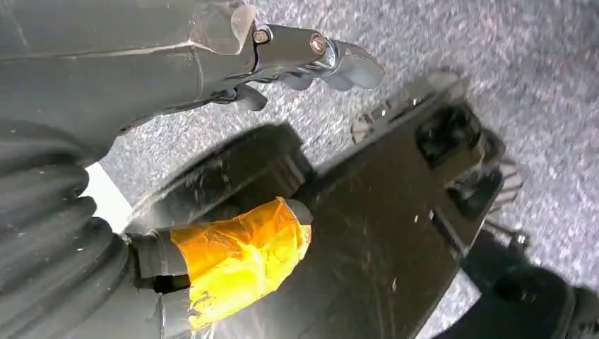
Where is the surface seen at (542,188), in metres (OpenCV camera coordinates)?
(0.411, 0.023, 0.527)

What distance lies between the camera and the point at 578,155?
1.593 ft

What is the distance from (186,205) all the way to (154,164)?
88.5cm

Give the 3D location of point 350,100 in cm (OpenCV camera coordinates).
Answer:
(8.5, -14.8, 60.4)

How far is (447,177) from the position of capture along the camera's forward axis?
186mm

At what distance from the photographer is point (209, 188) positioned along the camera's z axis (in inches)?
5.05

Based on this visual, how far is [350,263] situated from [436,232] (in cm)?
6.1

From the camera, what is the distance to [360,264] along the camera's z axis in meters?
0.145

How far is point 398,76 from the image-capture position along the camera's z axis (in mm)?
550

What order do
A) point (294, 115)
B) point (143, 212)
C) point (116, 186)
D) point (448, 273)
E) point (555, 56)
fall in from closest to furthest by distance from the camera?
1. point (143, 212)
2. point (448, 273)
3. point (555, 56)
4. point (294, 115)
5. point (116, 186)

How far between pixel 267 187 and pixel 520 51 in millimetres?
507

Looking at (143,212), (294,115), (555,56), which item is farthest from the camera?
(294,115)

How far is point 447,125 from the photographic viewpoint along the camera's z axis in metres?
0.214

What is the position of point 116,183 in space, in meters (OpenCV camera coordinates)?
(-0.658, 0.029, 1.043)

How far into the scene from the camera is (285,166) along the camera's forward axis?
0.149 meters

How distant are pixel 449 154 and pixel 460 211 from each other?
0.037m

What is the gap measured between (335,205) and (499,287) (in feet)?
0.731

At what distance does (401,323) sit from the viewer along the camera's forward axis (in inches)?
5.86

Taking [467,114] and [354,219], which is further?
[467,114]

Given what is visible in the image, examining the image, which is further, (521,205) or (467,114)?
(521,205)

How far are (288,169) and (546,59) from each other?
503 mm

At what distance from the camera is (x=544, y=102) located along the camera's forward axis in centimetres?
47.4

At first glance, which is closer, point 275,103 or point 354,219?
point 354,219
